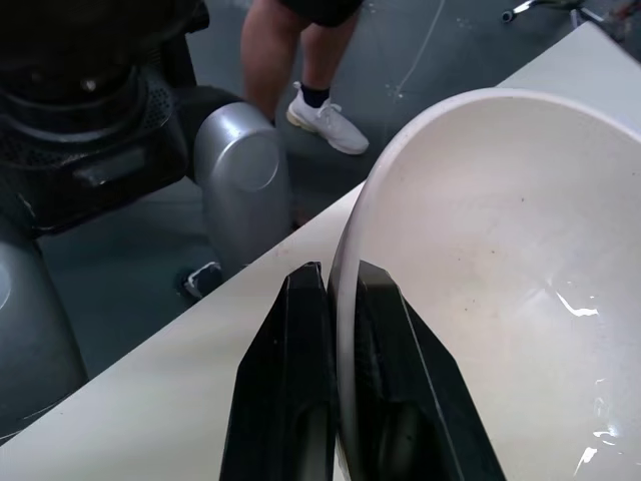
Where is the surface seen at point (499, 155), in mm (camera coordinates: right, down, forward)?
(57, -26, 122)

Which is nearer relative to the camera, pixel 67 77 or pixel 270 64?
pixel 67 77

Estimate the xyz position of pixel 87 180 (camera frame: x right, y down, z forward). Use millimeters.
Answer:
(-189, -49, 326)

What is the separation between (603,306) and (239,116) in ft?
1.054

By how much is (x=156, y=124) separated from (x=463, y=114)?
0.304 meters

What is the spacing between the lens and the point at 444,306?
0.135 metres

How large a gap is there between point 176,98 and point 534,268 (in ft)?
1.075

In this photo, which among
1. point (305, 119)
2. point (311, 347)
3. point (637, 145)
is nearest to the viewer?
point (311, 347)

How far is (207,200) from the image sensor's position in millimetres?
404

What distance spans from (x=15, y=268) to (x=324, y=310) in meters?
0.306

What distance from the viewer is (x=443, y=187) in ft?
0.402

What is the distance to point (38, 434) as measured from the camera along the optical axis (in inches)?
6.13

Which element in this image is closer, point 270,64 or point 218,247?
point 218,247

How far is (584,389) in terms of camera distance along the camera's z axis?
0.136 metres

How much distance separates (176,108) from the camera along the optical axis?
1.159 ft

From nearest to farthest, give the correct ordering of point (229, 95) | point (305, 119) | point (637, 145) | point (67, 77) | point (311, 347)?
1. point (311, 347)
2. point (637, 145)
3. point (67, 77)
4. point (229, 95)
5. point (305, 119)

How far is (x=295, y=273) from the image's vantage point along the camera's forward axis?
0.081 metres

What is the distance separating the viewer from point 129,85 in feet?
1.032

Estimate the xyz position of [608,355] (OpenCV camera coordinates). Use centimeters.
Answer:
(10.4, 4.1, 13.8)

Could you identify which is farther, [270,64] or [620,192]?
[270,64]

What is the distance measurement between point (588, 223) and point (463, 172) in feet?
0.178

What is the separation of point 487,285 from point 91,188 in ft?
1.047

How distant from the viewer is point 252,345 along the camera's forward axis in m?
0.066
